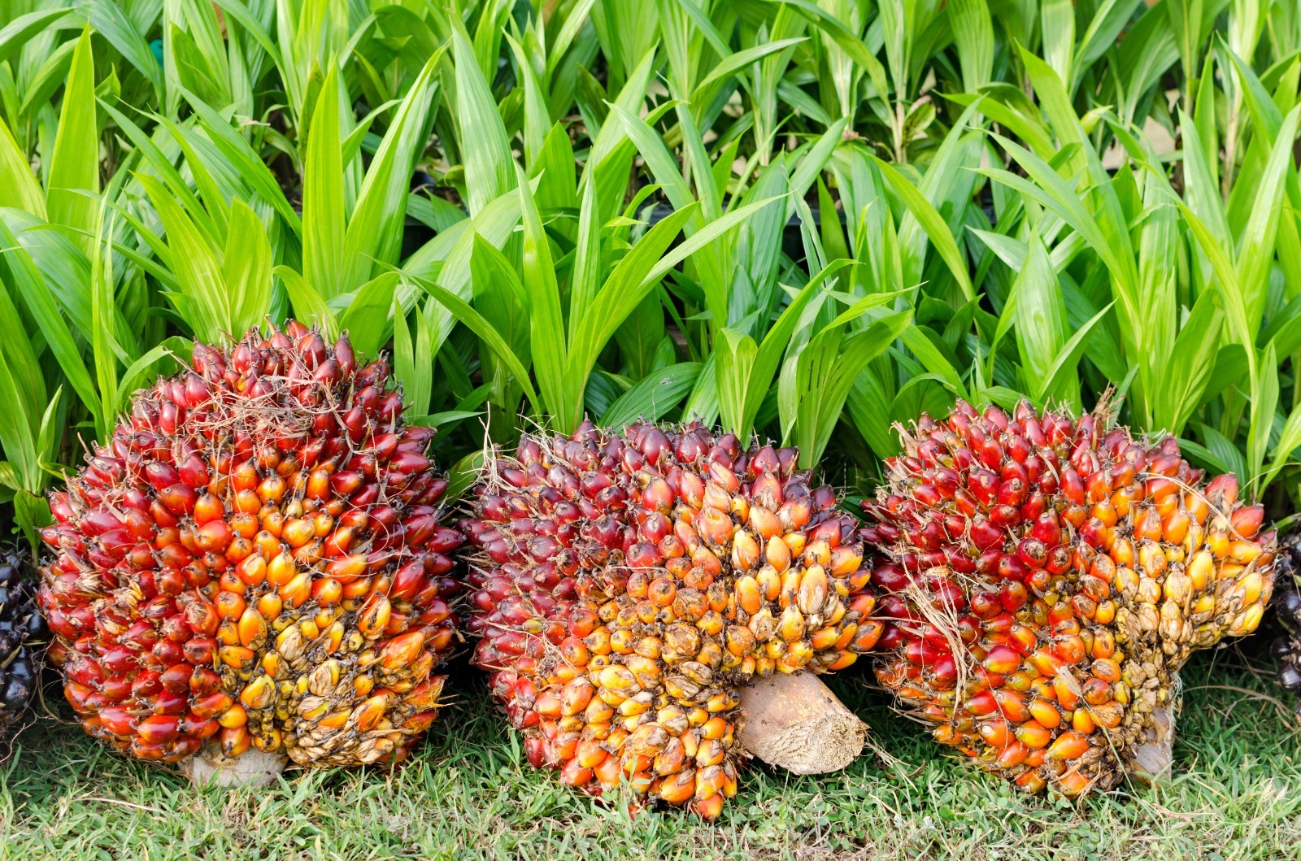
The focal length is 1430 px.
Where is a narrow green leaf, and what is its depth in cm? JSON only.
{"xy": [324, 194], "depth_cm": 146.4}
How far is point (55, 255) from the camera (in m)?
1.473
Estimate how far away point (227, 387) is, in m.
1.346
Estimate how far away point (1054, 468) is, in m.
1.364
